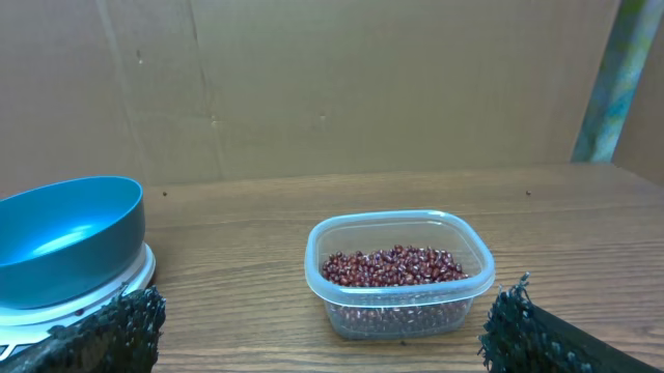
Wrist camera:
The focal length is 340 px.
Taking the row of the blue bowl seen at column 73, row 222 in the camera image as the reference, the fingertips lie below it.
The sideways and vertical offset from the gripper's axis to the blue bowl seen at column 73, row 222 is 309mm left and 136mm down.
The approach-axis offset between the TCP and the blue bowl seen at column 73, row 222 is 271mm.
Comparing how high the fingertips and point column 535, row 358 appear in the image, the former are higher.
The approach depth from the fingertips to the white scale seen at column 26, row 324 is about 147mm.
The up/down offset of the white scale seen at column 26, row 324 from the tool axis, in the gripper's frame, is 168mm down.
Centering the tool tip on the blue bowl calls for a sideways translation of 309mm left.
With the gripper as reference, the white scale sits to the left.
